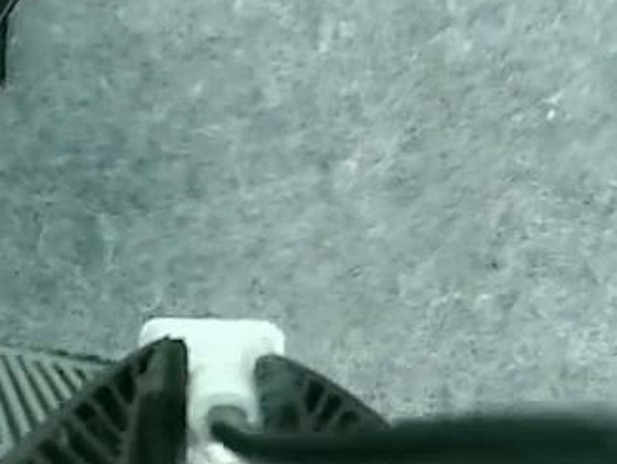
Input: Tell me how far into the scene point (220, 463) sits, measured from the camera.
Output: ~11.7 centimetres
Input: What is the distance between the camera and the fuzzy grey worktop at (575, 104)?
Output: ~23.3 centimetres
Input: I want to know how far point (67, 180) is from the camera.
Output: ~25.3 centimetres
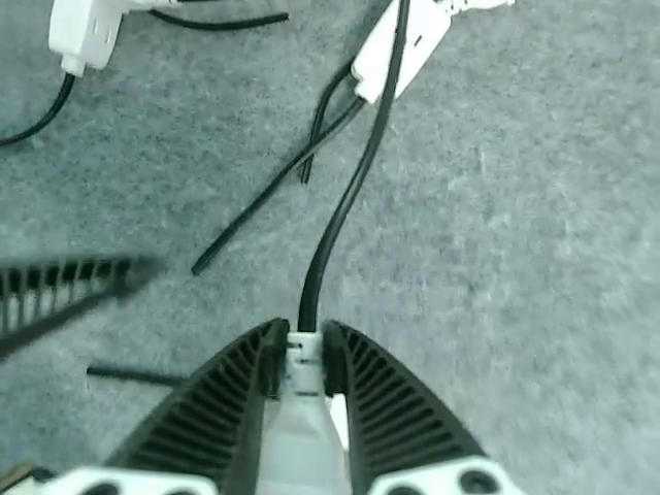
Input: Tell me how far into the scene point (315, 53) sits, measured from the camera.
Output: ~25.9 centimetres
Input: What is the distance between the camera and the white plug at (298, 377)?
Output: ~11.6 centimetres
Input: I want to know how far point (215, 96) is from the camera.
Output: ~26.4 centimetres
